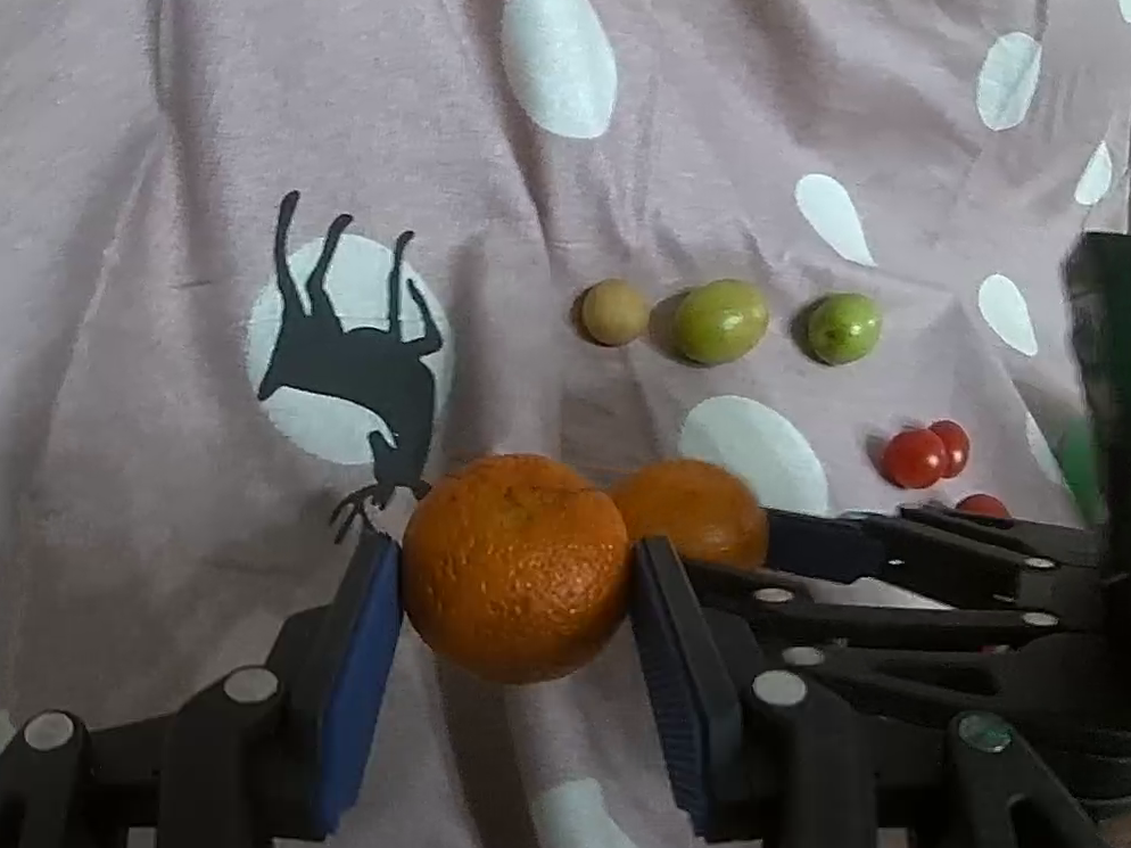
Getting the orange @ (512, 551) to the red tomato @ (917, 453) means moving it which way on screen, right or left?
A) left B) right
B
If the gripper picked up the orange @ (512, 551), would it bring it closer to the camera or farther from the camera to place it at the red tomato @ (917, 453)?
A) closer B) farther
B
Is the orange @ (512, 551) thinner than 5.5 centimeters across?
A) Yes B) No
A
